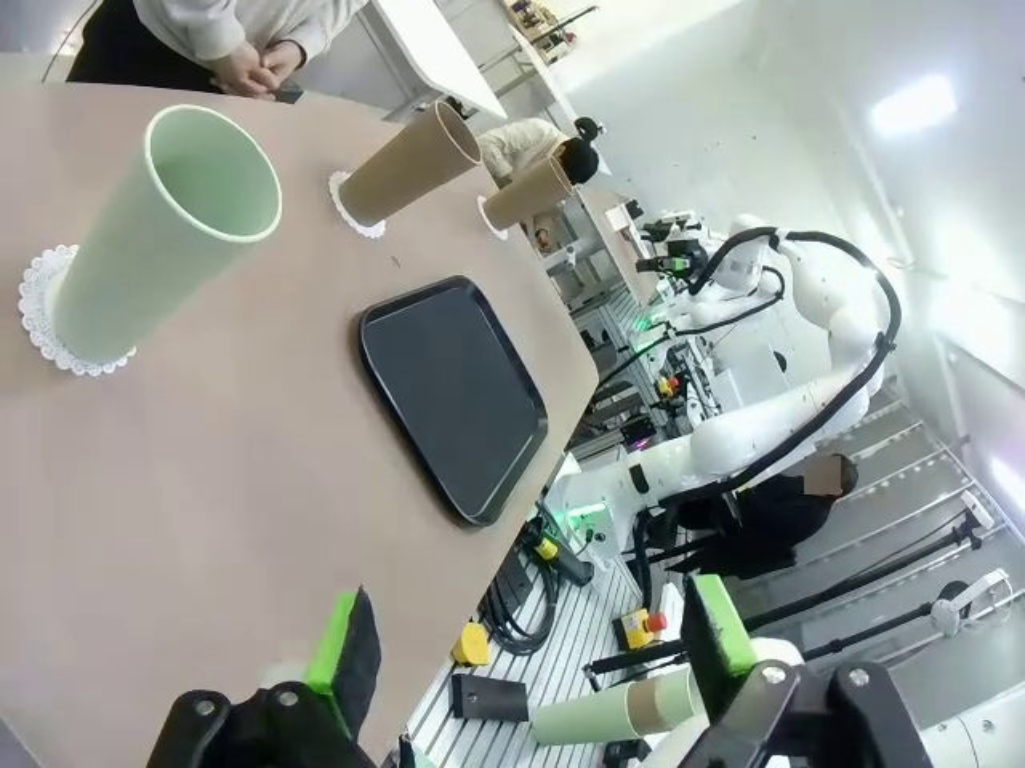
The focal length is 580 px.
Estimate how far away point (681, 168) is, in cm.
503.5
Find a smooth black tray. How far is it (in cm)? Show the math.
Pixel: (446, 368)
Opposite edges: (404, 296), (514, 486)
Apparent size = √((514 − 404)² + (486 − 296)²) = 220 px
True size ≈ 26.0 cm
Depth = focal length × true size / apparent size = 580 × 26.0 / 220 = 68.5 cm
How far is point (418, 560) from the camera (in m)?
0.50
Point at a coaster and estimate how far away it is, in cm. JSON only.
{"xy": [48, 271], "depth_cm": 28.8}
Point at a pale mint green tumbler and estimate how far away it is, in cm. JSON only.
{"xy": [183, 224], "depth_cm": 22.0}
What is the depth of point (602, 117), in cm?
464.0
